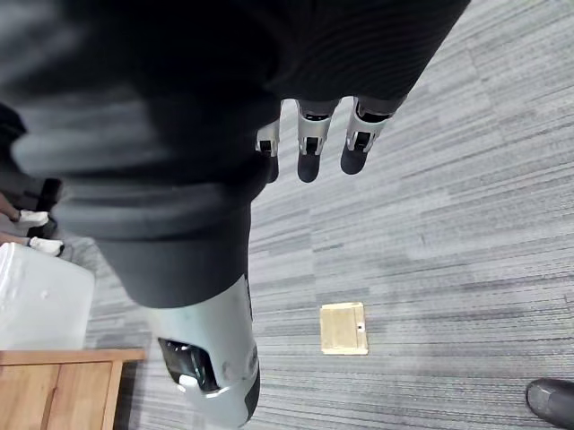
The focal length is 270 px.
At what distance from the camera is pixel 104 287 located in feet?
4.851

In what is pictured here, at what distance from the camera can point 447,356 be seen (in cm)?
52.7

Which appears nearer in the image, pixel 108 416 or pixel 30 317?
pixel 108 416

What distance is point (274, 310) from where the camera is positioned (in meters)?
0.788

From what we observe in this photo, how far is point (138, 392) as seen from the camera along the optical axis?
3.444 feet

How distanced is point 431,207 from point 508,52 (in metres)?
0.406

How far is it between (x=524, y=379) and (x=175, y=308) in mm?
642

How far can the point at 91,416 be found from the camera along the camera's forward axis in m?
0.863

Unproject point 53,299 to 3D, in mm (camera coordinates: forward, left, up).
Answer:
(1316, 1104, -365)

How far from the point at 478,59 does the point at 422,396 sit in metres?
0.777

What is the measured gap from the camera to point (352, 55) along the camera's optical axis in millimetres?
59

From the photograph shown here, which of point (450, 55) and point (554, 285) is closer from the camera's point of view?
point (554, 285)

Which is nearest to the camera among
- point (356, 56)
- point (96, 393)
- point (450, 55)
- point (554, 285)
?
point (356, 56)

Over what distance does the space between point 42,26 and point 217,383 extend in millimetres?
83

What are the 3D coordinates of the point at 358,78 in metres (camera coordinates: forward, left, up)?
(0.069, -0.020, 0.037)

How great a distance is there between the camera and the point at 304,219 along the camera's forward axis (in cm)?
82.0

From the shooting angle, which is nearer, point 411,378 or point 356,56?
point 356,56

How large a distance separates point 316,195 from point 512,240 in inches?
18.39

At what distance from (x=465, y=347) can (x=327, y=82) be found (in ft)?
2.047

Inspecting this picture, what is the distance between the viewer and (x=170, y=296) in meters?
0.061

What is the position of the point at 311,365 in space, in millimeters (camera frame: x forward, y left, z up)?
(677, -79, -350)

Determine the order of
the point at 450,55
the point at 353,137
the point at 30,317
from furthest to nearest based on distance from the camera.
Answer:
the point at 30,317 > the point at 450,55 > the point at 353,137

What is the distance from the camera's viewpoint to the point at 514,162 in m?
0.557
